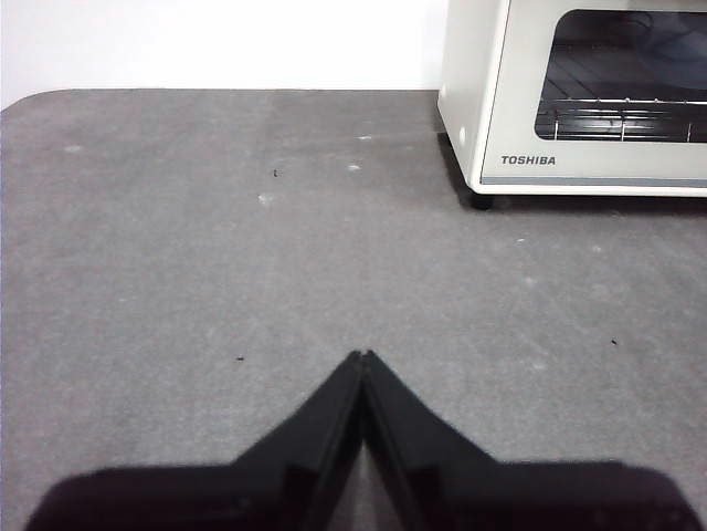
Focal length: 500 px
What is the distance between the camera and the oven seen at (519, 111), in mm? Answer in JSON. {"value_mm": 359}
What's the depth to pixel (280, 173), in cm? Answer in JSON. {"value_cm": 47.2}
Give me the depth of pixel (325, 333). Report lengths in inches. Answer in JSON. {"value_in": 11.6}
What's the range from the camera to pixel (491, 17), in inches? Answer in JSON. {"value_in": 13.4}
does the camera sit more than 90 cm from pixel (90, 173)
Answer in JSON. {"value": false}
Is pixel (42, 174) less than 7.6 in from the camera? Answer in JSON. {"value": false}
